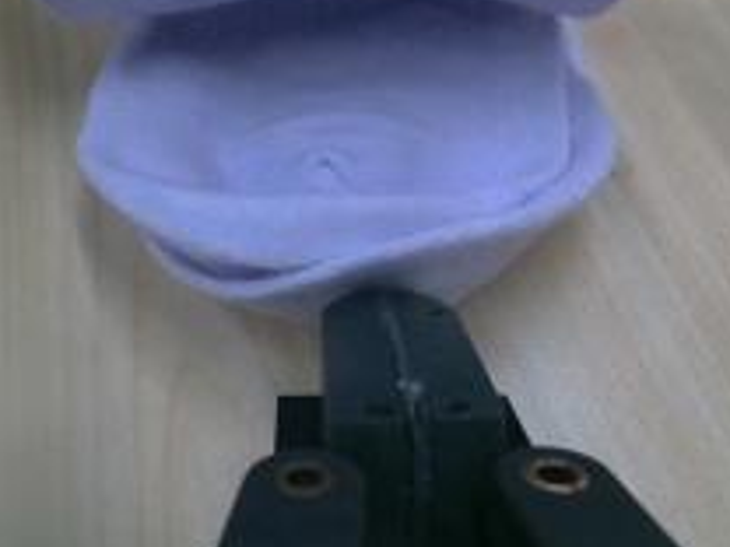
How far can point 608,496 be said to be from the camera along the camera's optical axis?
65 millimetres

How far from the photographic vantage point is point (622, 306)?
0.124 meters

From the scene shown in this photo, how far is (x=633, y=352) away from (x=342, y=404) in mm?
63

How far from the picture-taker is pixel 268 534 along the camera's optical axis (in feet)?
0.196

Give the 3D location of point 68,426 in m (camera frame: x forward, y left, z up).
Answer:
(0.112, 0.045, -0.023)

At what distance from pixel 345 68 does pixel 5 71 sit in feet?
0.260

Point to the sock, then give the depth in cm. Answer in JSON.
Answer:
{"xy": [342, 170], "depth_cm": 10.3}

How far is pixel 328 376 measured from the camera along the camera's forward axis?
0.079 metres

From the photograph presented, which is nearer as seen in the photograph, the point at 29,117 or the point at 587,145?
the point at 587,145

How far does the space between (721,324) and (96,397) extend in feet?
0.322

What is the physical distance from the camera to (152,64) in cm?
11.0

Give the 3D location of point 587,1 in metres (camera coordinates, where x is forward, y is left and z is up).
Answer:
(0.108, -0.030, 0.037)

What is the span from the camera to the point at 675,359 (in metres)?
0.119

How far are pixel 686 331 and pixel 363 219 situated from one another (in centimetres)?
6.0

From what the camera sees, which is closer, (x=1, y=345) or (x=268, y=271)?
(x=268, y=271)

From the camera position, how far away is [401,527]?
72 millimetres

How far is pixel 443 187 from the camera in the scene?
0.101 metres
